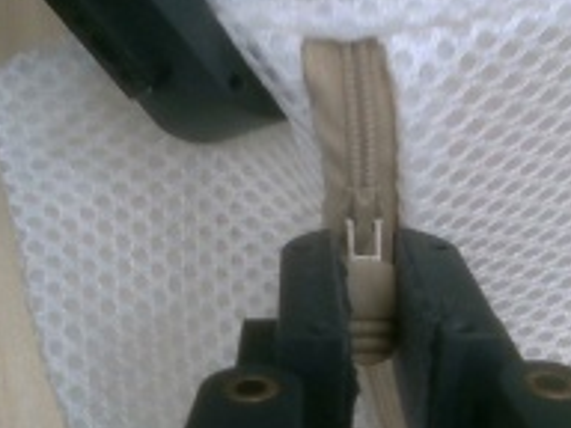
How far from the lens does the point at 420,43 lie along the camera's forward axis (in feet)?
0.396

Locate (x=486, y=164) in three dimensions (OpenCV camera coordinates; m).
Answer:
(0.043, -0.010, 0.138)

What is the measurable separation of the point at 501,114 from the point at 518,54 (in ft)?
0.042

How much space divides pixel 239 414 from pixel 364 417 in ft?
0.188

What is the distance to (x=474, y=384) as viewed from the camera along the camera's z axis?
0.233ft

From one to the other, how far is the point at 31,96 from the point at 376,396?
0.111 m

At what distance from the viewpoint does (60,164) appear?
15.4cm

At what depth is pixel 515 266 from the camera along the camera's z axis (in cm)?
13.6

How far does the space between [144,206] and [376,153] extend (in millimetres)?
66

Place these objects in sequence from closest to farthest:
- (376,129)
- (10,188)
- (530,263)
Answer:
(376,129) < (530,263) < (10,188)

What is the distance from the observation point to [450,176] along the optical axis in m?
0.137

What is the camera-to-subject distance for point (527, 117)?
13.8 cm

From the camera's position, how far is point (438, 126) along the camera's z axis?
0.134 metres

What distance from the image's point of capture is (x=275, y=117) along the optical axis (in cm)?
11.7

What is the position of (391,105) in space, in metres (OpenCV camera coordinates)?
(0.017, -0.018, 0.107)

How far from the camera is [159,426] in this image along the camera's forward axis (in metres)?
0.132

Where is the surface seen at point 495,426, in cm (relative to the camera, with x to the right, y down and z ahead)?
(2.2, 2.2, 6.7)

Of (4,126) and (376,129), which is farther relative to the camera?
(4,126)

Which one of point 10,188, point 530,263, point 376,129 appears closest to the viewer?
point 376,129

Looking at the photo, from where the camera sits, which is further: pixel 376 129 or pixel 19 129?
pixel 19 129

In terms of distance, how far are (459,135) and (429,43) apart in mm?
22

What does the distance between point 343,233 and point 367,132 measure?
1.7 cm
